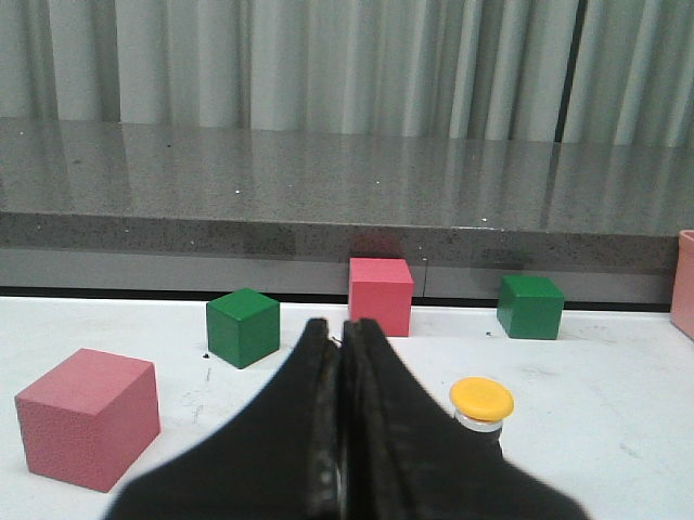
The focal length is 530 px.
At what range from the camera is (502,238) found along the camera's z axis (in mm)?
573

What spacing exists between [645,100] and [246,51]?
2.907 ft

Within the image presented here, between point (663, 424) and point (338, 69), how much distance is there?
0.918 metres

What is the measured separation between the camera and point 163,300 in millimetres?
589

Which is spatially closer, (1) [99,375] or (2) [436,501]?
(2) [436,501]

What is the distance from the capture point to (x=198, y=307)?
1.893 ft

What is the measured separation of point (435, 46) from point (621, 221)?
2.162 feet

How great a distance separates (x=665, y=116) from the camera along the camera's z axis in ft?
3.945

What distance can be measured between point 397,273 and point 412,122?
2.324 feet

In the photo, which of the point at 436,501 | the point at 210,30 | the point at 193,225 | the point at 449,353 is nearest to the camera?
the point at 436,501

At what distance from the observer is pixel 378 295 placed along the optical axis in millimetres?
515

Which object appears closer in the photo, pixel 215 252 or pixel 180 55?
pixel 215 252

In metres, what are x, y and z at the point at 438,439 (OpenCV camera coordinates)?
(0.012, 0.027, 0.070)

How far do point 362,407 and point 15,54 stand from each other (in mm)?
1280

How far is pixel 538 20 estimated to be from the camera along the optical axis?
113.5 cm

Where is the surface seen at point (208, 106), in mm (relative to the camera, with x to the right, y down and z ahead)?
(-299, -279, 1151)

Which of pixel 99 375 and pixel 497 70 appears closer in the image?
pixel 99 375

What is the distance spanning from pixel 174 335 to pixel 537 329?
0.360 meters

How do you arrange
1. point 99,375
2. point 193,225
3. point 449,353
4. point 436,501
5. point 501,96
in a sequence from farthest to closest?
point 501,96 > point 193,225 > point 449,353 > point 99,375 > point 436,501

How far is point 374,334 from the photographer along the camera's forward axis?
0.110m

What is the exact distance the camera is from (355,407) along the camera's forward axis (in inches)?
3.70

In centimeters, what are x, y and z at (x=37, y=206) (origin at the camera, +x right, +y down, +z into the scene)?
(-33.1, -3.1, 57.2)

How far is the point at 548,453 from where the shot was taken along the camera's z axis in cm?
38.7
